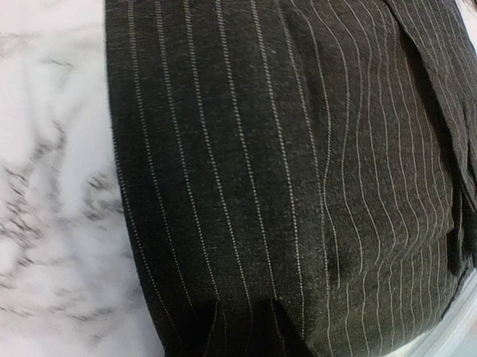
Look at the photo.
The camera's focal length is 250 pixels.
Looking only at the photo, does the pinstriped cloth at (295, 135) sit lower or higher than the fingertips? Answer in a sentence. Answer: The pinstriped cloth at (295, 135) is higher in the photo.
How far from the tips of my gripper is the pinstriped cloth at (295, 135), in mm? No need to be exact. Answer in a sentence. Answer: The pinstriped cloth is located 74 mm from the end effector's fingertips.
